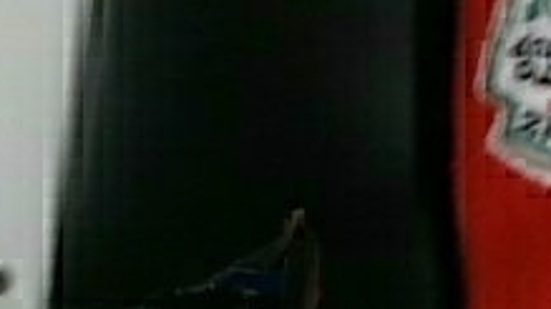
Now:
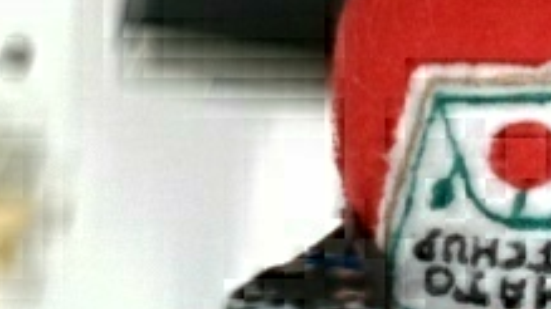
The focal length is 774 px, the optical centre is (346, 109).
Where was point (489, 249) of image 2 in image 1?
moved
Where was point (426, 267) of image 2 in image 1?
moved
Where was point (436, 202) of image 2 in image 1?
moved
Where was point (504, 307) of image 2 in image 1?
moved
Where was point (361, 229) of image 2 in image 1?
moved
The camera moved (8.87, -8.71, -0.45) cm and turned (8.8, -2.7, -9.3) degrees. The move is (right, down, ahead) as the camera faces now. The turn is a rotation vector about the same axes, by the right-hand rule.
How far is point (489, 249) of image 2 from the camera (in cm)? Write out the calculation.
In image 1: it moved, so can't triangulate
Depth ~ 13.9 cm
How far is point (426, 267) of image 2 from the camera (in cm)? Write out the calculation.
In image 1: it moved, so can't triangulate
Depth ~ 14.0 cm
